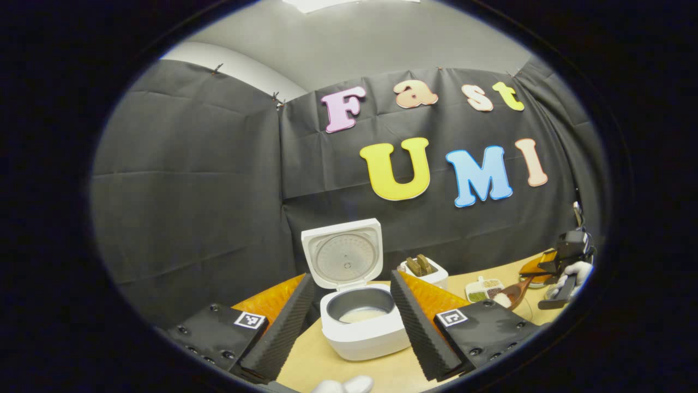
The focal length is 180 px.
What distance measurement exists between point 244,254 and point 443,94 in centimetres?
142.2

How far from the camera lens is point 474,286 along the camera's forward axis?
49.5cm

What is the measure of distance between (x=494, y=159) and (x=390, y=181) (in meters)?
0.587

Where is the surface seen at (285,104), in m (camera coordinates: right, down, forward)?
(-0.482, -0.788, 1.052)

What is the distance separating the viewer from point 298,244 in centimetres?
99.7

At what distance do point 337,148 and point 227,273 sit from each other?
0.915m

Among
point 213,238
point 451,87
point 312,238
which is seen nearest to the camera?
point 312,238

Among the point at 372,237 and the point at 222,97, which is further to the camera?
the point at 222,97

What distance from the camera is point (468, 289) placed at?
1.622 feet

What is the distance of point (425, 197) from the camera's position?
30.88 inches

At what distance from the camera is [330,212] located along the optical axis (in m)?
0.937

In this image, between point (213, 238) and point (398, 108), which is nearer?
point (213, 238)

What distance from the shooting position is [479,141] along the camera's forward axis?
2.224ft

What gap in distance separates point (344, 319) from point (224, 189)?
0.788m

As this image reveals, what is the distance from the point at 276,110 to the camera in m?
1.046

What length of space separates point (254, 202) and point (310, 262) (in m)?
0.524

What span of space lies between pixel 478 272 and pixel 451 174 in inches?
22.65

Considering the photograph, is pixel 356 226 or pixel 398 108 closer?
pixel 356 226

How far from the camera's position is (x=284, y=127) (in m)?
1.044

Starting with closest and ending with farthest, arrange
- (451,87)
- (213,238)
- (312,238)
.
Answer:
1. (312,238)
2. (213,238)
3. (451,87)

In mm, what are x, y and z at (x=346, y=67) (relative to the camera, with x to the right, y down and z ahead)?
(-58, -2158, 1860)

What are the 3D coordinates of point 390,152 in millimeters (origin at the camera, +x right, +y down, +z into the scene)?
(202, -260, 830)

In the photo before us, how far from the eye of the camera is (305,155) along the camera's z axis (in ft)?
3.249
